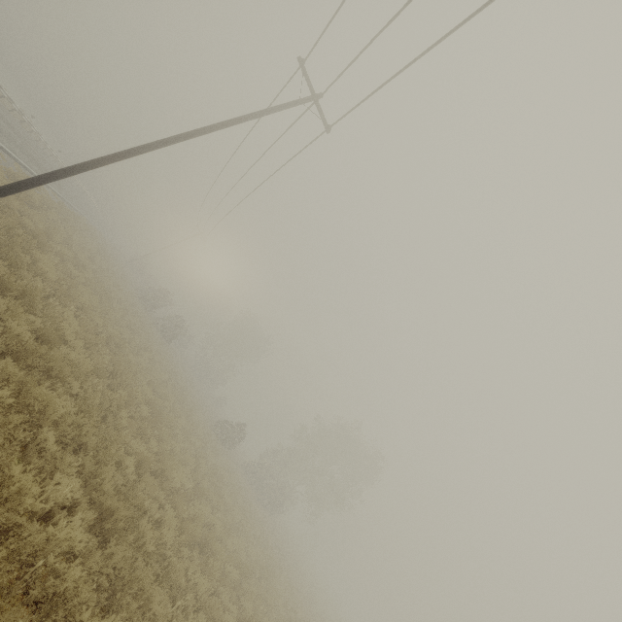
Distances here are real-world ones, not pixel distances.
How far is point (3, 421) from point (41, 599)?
2.31 meters

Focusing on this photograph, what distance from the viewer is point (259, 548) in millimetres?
16391

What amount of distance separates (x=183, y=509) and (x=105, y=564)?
4150 mm

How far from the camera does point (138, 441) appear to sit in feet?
30.7

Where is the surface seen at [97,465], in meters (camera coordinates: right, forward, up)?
(-4.42, 6.45, -3.19)

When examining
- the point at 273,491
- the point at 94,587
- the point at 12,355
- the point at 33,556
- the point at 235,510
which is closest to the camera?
the point at 33,556

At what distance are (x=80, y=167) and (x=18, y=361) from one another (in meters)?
6.67

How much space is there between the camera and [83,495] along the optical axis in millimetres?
5395

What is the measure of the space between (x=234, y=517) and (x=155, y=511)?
28.9ft

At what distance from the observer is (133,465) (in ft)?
26.2

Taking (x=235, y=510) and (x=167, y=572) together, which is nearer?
(x=167, y=572)

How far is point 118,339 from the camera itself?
1341cm

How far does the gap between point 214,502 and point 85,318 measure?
8.93 metres

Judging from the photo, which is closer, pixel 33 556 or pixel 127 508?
pixel 33 556

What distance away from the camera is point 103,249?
92.6ft

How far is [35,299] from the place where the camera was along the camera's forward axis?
7.65m

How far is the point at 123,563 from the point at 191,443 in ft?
36.7

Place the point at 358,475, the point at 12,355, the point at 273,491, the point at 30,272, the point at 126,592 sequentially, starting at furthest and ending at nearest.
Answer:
1. the point at 358,475
2. the point at 273,491
3. the point at 30,272
4. the point at 12,355
5. the point at 126,592
